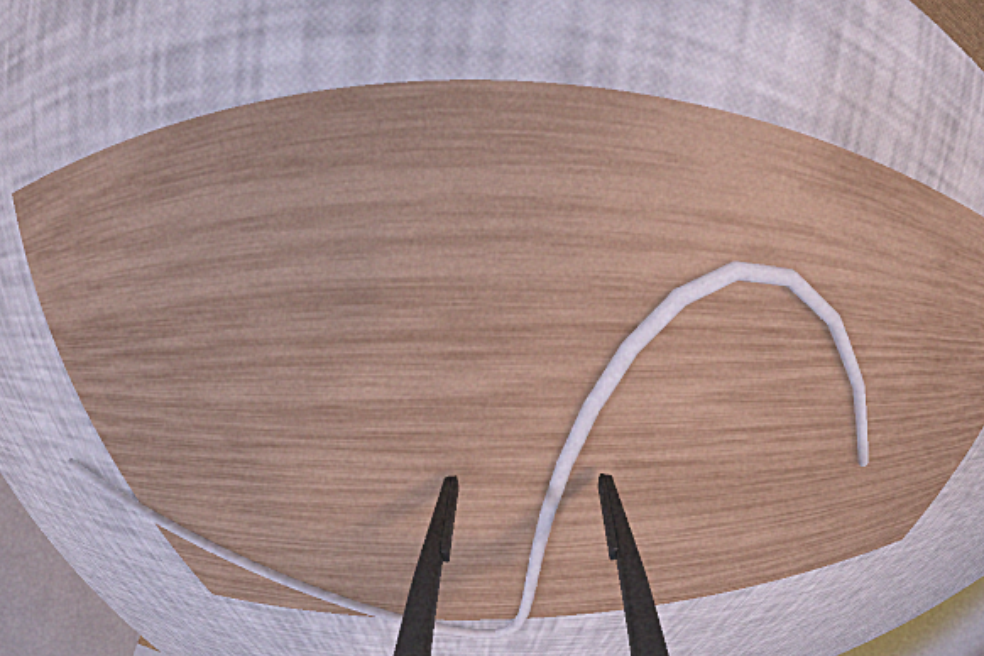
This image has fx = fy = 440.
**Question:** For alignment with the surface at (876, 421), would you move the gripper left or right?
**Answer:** Right.

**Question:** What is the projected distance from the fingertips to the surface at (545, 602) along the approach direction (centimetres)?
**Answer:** 0.7cm.

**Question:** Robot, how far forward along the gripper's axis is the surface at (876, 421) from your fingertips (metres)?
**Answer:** 0.019m.

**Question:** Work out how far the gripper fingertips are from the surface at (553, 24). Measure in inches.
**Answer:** 5.6in.

